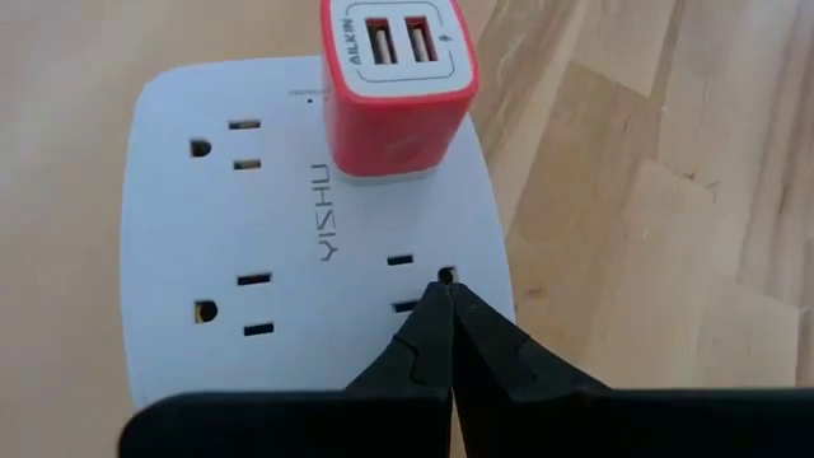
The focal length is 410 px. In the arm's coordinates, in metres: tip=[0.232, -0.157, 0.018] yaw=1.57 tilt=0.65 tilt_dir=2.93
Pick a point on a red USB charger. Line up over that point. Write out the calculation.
Red USB charger: at (396, 83)
Spot straight below the gripper: (417, 319)
Offset right in the image ≈ -0.018 m
Offset up in the image ≈ 0.042 m
Image right, in the arm's axes = (cos(yaw), sin(yaw)) = (cos(1.57), sin(1.57)) = (0.001, 1.000)
Image up, in the arm's axes = (-sin(yaw), cos(yaw)) = (-1.000, 0.001)
Move = offset right * image right + offset up * image up = -0.018 * (0.001, 1.000) + 0.042 * (-1.000, 0.001) = (-0.042, -0.018) m
New position = tip + move = (0.232, -0.157) + (-0.042, -0.018) = (0.190, -0.175) m
Length of the move = sqrt((-0.042)^2 + (-0.018)^2) = 0.046 m
Lined up before the move (within 0.02 m)? 0.046 >= 0.02, so no
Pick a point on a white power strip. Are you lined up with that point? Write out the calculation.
White power strip: at (218, 242)
Spot straight below the gripper: (417, 319)
Offset right in the image ≈ -0.060 m
Offset up in the image ≈ 0.015 m
Image right, in the arm's axes = (cos(yaw), sin(yaw)) = (cos(1.57), sin(1.57)) = (0.001, 1.000)
Image up, in the arm's axes = (-sin(yaw), cos(yaw)) = (-1.000, 0.001)
Move = offset right * image right + offset up * image up = -0.060 * (0.001, 1.000) + 0.015 * (-1.000, 0.001) = (-0.015, -0.060) m
New position = tip + move = (0.232, -0.157) + (-0.015, -0.060) = (0.217, -0.217) m
Length of the move = sqrt((-0.015)^2 + (-0.060)^2) = 0.062 m
Lined up (within 0.02 m)? 0.062 >= 0.02, so no
